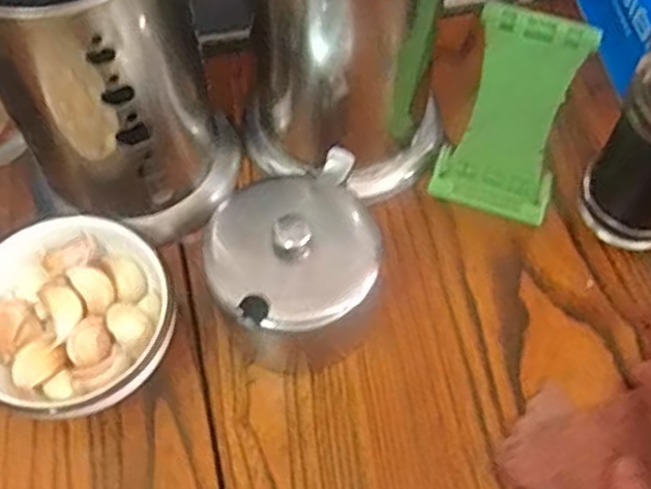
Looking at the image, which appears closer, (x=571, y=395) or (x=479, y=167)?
(x=571, y=395)

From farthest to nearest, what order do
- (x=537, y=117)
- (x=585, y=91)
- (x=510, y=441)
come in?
(x=585, y=91), (x=537, y=117), (x=510, y=441)

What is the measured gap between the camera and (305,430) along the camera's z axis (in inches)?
14.84

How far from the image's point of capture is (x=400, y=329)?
15.71 inches

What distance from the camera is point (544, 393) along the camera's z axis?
15.01 inches

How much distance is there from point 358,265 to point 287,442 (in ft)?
0.319

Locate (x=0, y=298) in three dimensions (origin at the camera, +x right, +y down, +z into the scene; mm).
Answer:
(-157, 26, 376)

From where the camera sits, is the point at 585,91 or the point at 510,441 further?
the point at 585,91

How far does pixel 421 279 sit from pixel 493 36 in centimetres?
13.3

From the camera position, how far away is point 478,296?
409 mm

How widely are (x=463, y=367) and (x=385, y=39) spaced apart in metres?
0.171

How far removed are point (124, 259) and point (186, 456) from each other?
10.3 centimetres

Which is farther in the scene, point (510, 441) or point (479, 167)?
point (479, 167)

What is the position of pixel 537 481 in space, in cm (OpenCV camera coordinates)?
(10.1, 11.3, 35.4)

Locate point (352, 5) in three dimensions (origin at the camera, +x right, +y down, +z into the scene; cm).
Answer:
(1.3, -11.2, 35.6)

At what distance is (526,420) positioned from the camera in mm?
373

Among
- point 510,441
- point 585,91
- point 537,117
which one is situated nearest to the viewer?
point 510,441

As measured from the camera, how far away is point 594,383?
383 millimetres

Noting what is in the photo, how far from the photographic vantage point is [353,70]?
390 millimetres

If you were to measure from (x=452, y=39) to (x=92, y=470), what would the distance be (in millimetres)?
339

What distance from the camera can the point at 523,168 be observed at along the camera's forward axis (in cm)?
42.4

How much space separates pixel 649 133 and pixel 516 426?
0.156 meters

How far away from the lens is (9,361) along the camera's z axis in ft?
1.212
